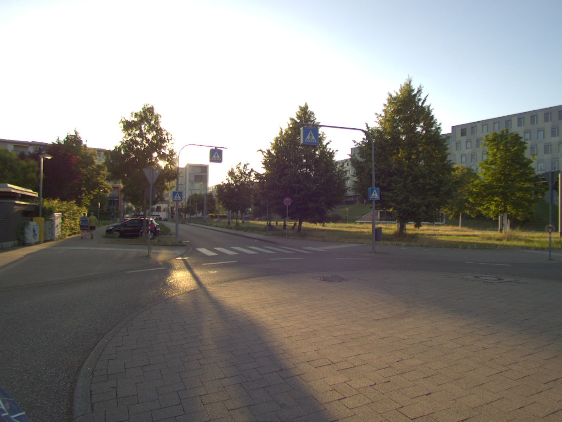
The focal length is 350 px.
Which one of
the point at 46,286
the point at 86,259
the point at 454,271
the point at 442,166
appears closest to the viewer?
the point at 46,286

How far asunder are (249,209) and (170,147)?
2821 centimetres

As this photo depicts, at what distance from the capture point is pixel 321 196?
2922 cm

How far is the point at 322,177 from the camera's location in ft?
94.2

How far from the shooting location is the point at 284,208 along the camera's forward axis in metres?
29.2

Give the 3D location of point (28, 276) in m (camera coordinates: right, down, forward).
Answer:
(-7.22, 1.82, 9.74)

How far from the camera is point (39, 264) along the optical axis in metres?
11.4

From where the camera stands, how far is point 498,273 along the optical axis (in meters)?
10.6

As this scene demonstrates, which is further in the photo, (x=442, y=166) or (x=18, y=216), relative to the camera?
(x=442, y=166)

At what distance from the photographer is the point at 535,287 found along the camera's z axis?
8.18 m

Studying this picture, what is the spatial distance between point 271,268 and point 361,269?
3.02 metres

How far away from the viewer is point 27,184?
24.3 m

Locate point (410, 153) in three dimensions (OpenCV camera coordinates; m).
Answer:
(8.46, -3.63, 23.21)

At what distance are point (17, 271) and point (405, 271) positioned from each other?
11.7 metres

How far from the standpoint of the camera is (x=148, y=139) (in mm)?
21489

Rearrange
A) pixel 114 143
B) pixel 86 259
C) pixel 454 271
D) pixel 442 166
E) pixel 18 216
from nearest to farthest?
1. pixel 454 271
2. pixel 86 259
3. pixel 18 216
4. pixel 114 143
5. pixel 442 166

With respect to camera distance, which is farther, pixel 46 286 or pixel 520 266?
pixel 520 266

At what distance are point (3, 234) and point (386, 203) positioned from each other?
943 inches

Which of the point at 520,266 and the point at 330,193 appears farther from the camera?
the point at 330,193

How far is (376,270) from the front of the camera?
11335mm

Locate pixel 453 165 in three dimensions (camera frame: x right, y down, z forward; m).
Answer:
(11.25, -2.88, 23.31)

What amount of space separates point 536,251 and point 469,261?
626 centimetres

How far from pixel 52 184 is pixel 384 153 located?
88.3 feet
